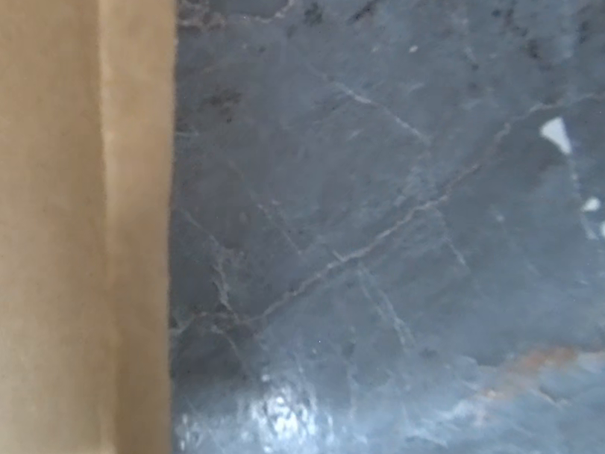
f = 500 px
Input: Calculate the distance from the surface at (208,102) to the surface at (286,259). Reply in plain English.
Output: Straight line: 3.8 centimetres.
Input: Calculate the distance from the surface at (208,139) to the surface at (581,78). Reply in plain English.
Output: Straight line: 8.0 centimetres.
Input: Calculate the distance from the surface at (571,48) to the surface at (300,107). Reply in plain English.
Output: Straight line: 5.8 centimetres.
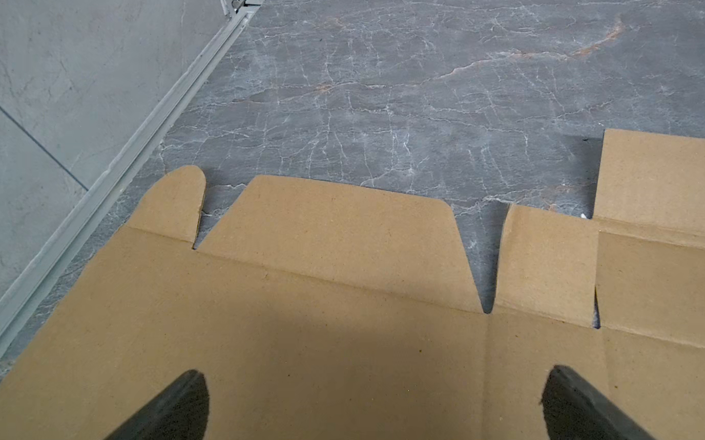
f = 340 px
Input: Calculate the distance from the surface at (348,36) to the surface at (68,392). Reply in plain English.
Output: Straight line: 29.4 centimetres.
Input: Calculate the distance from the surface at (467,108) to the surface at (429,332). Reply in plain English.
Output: Straight line: 15.2 centimetres.
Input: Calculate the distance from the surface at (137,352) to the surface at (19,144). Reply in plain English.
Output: Straight line: 17.5 centimetres.
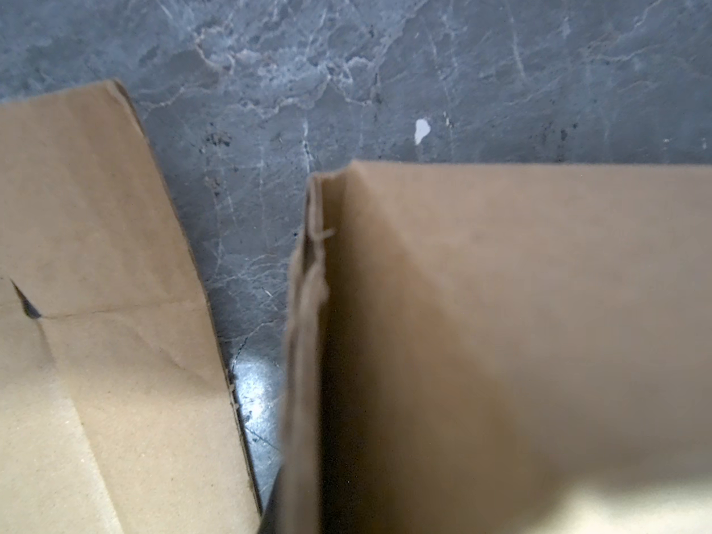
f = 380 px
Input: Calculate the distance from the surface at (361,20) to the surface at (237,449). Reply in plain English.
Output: Straight line: 11.9 centimetres.
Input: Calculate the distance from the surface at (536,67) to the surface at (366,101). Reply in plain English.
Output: Straight line: 5.0 centimetres.
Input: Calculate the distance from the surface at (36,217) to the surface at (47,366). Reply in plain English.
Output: Straight line: 4.2 centimetres.
